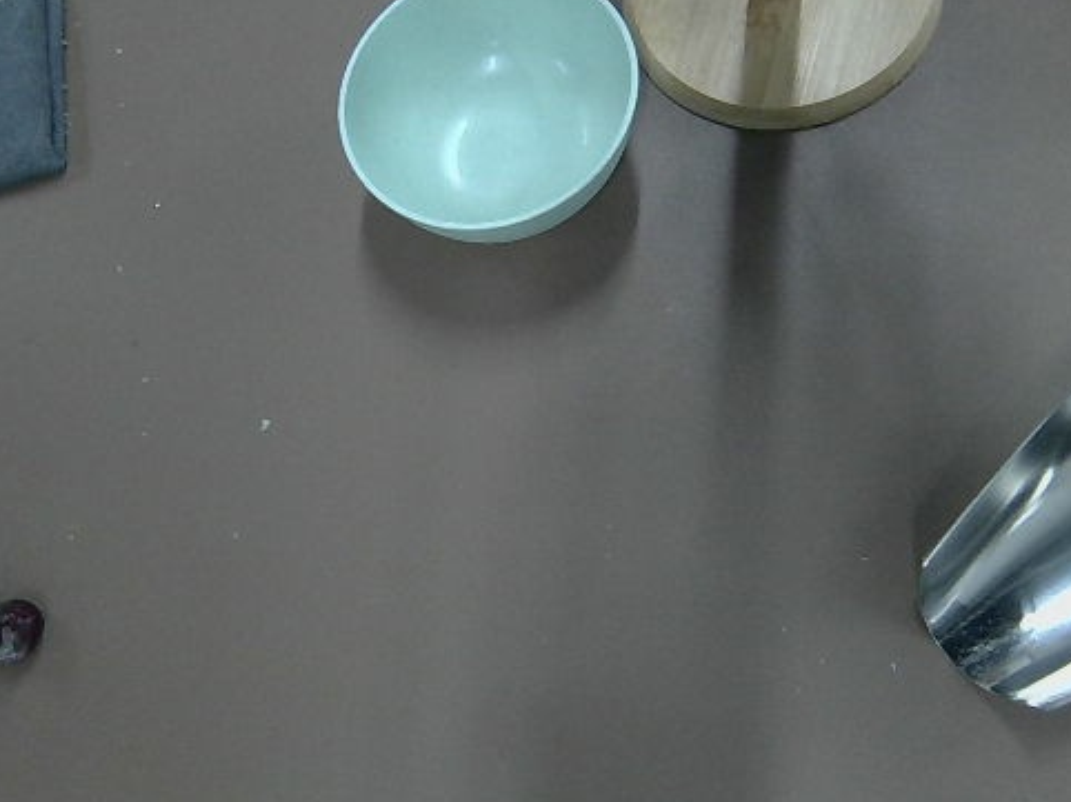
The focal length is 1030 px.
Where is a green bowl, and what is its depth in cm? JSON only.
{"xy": [489, 92], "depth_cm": 50.1}
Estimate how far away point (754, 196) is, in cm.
47.6
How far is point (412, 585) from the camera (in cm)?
45.2
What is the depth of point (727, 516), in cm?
43.7
